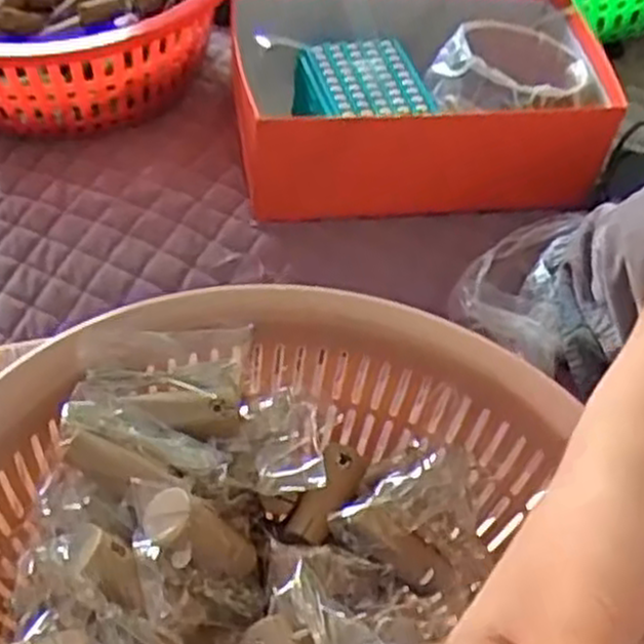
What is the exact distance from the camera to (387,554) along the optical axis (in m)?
0.343

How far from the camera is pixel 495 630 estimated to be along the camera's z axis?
22.5cm

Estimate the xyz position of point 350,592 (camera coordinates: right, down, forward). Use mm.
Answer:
(12, 114, 332)

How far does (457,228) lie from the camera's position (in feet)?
2.405

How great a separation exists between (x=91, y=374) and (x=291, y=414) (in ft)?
0.297

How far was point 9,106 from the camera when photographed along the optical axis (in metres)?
0.696

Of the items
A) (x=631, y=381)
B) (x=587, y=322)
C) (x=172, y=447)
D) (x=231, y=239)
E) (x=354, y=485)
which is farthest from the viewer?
(x=231, y=239)

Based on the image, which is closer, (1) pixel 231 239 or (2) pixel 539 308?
(2) pixel 539 308

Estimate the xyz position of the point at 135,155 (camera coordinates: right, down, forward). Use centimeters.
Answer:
(-15.9, -13.9, 72.1)

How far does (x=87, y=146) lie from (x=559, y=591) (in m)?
0.629

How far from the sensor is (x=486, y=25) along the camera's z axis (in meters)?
0.766

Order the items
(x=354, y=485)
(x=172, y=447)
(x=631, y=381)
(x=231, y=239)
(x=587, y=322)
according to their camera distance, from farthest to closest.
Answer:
1. (x=231, y=239)
2. (x=587, y=322)
3. (x=354, y=485)
4. (x=172, y=447)
5. (x=631, y=381)

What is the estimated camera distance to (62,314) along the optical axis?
63.3 cm

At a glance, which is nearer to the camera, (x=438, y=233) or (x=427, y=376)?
(x=427, y=376)

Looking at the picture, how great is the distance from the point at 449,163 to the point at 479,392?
36.3 centimetres

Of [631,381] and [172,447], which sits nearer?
[631,381]

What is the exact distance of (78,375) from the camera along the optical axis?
1.073 ft

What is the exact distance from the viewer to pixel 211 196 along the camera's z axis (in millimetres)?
704

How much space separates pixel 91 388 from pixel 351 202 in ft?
1.366

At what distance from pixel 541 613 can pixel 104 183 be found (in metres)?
0.579

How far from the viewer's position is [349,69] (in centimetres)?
72.6

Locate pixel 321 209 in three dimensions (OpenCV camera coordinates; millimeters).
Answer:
(-1, -90, 703)

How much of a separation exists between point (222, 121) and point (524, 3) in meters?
0.303
